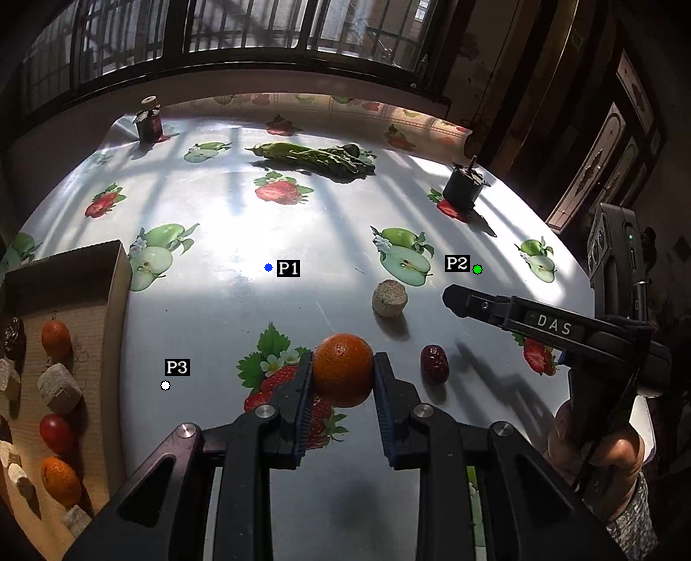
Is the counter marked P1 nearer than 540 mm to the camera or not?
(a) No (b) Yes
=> b
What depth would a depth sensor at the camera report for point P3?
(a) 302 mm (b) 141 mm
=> b
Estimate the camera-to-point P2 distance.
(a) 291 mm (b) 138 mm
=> a
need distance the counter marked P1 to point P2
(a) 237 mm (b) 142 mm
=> a
